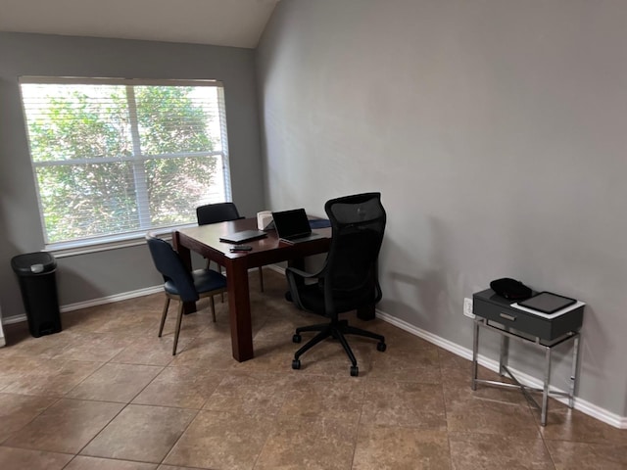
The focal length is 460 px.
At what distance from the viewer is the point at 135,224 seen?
14.2 feet

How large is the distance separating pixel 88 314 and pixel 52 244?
0.68 meters

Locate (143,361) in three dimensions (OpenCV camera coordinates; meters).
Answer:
(-1.14, 0.85, 3.08)

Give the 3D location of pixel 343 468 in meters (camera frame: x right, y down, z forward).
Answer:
(0.13, 1.04, 2.03)

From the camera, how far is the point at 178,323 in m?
3.16

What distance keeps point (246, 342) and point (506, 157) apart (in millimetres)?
1936

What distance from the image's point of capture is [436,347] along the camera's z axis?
10.3 feet

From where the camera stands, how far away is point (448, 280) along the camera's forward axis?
9.87 feet

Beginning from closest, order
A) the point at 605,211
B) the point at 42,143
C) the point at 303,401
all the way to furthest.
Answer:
the point at 605,211 → the point at 303,401 → the point at 42,143

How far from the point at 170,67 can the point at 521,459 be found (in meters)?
4.01

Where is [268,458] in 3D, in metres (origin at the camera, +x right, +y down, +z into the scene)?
(-0.21, 1.03, 2.12)

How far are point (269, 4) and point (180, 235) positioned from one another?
2.24 meters

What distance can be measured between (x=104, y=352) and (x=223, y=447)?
4.88 feet

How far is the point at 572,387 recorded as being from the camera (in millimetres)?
2393

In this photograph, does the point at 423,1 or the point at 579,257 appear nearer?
the point at 579,257

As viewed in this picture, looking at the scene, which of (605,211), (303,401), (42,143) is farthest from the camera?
(42,143)

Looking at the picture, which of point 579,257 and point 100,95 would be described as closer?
point 579,257

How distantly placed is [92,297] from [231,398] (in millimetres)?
2166

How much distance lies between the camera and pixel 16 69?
3537 millimetres

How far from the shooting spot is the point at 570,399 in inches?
94.7

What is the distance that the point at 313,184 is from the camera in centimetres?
411

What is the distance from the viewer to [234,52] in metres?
4.50
